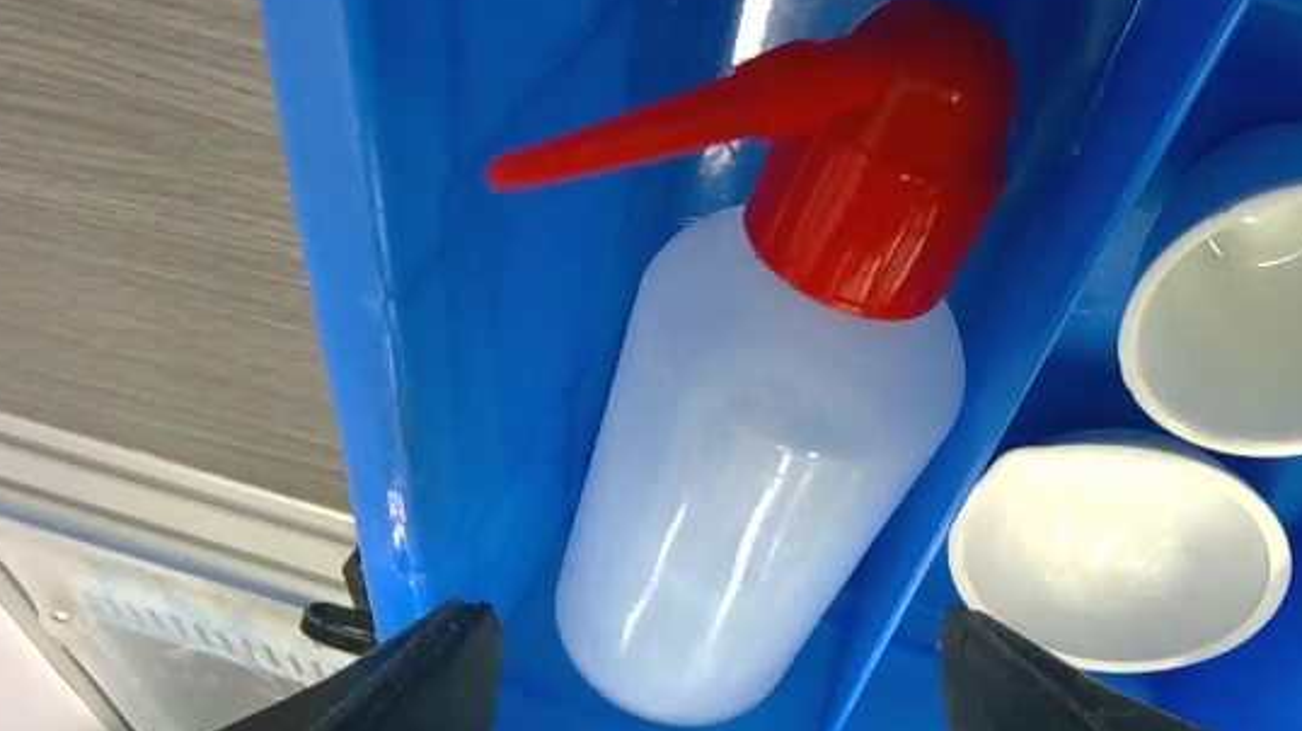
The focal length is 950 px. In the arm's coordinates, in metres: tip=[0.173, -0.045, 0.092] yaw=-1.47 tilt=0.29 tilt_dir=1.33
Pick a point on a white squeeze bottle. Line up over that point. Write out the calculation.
White squeeze bottle: at (749, 507)
Going straight down, the gripper lands at: (739, 564)
Error right in the image ≈ 0.001 m
Error up in the image ≈ 0.013 m
Image right, in the arm's axes = (cos(yaw), sin(yaw)) = (cos(-1.47), sin(-1.47)) = (0.101, -0.995)
Image up, in the arm's axes = (-sin(yaw), cos(yaw)) = (0.995, 0.101)
Move = error right × image right + error up × image up = 0.001 × (0.101, -0.995) + 0.013 × (0.995, 0.101) = (0.013, 0.000) m
Goal = tip + move = (0.173, -0.045) + (0.013, 0.000) = (0.186, -0.045) m
Length of the move = √(0.013² + 0.000²) = 0.013 m
Already lined up (within 0.02 m)? 0.013 < 0.02, so yes
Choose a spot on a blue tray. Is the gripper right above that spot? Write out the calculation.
Blue tray: at (361, 286)
Going straight down, the gripper lands at: (739, 564)
Error right in the image ≈ -0.045 m
Error up in the image ≈ 0.054 m
Image right, in the arm's axes = (cos(yaw), sin(yaw)) = (cos(-1.47), sin(-1.47)) = (0.101, -0.995)
Image up, in the arm's axes = (-sin(yaw), cos(yaw)) = (0.995, 0.101)
Move = error right × image right + error up × image up = -0.045 × (0.101, -0.995) + 0.054 × (0.995, 0.101) = (0.049, 0.050) m
Goal = tip + move = (0.173, -0.045) + (0.049, 0.050) = (0.222, 0.005) m
Length of the move = √(0.049² + 0.050²) = 0.070 m
Lined up (within 0.02 m)? 0.070 ≥ 0.02, so no
